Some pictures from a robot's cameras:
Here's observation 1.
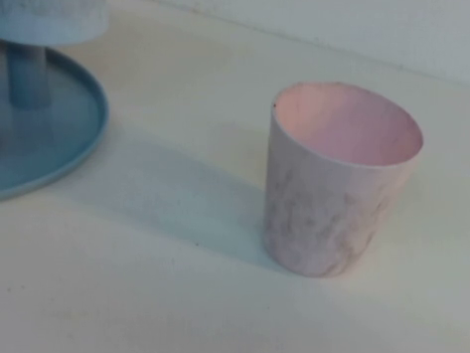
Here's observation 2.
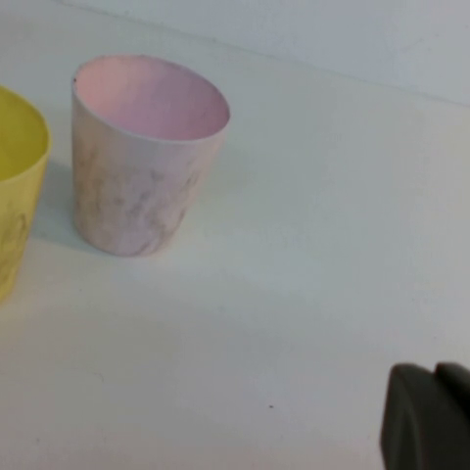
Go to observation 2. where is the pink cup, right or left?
left
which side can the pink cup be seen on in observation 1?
right
